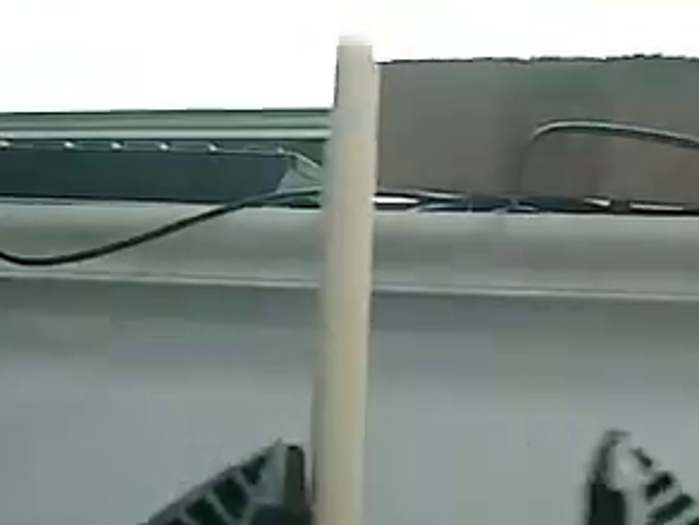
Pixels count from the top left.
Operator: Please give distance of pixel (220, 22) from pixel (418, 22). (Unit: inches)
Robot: 5.3 in
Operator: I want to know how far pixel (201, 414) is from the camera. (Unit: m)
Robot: 0.475 m
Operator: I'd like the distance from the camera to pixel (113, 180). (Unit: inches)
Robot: 19.3 in
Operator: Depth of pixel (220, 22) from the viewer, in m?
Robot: 0.708 m
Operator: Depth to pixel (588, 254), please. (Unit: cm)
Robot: 40.0 cm
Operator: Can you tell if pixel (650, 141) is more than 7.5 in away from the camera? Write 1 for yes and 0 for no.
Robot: 1
